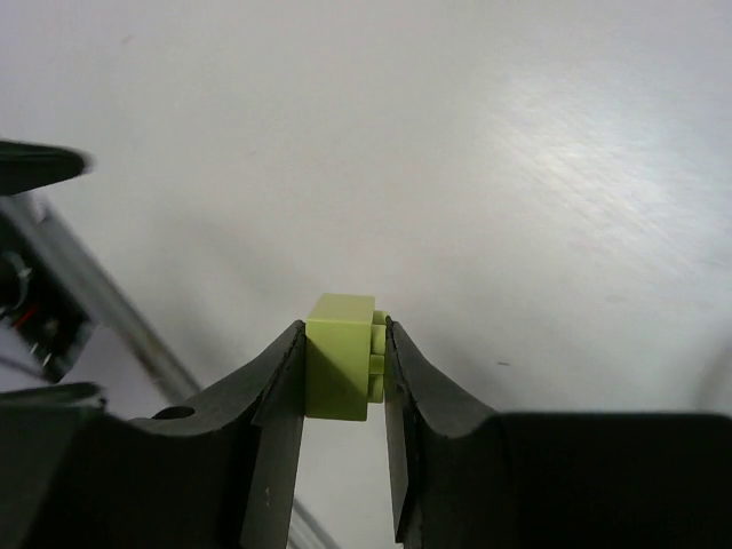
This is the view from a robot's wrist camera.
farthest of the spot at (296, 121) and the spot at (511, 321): spot at (296, 121)
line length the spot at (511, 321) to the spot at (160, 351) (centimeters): 34
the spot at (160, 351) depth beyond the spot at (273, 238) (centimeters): 6
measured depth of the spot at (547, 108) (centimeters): 29
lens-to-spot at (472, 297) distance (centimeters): 31
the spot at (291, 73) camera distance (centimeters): 37
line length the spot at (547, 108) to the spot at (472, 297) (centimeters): 13
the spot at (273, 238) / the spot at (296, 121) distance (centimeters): 10
